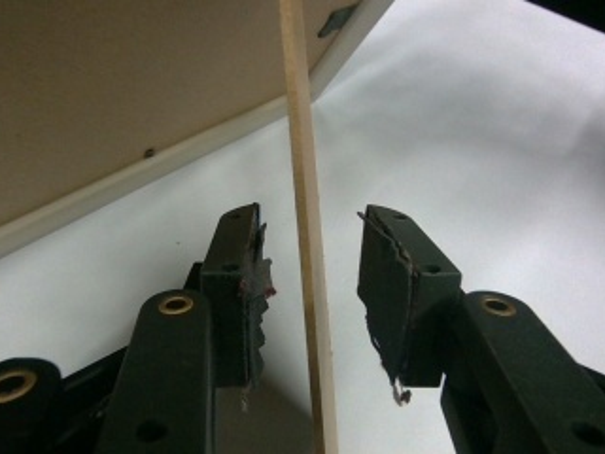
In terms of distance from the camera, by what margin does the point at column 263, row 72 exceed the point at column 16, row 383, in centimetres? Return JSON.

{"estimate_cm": 13.6}

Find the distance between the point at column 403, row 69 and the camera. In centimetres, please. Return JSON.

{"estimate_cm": 30.9}

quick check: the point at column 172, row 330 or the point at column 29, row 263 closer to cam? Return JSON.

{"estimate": "point at column 172, row 330"}

